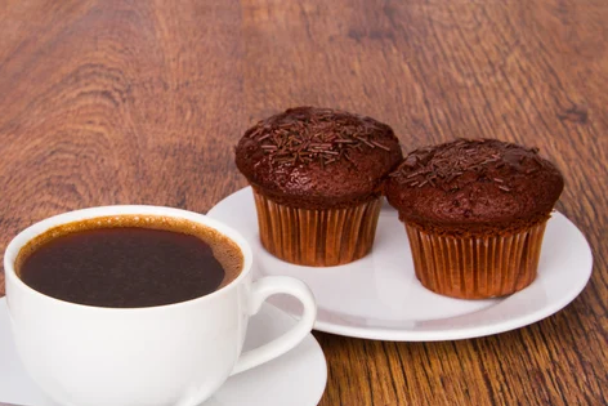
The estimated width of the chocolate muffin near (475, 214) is 2.7 inches.
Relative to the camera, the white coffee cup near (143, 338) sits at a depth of 20.0 inches.
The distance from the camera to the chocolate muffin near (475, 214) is 25.3 inches.
